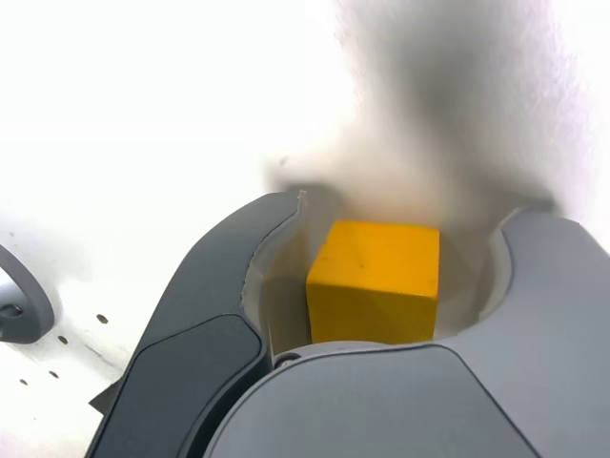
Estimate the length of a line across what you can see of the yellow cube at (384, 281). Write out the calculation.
Real size ≈ 4.0 cm
Opposite edges: (307, 281), (438, 282)
Apparent size = √((438 − 307)² + (282 − 281)²) = 131 px
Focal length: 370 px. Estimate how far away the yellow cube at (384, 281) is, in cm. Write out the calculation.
Depth = focal length × real size ÷ apparent size = 370 × 4.0 ÷ 131 = 11.3 cm
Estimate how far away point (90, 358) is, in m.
0.291
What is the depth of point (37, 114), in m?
0.174
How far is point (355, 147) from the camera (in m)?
0.133
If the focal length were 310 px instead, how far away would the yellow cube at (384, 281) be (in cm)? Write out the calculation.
Depth = focal length × real size ÷ apparent size = 310 × 4.0 ÷ 131 = 9.5 cm
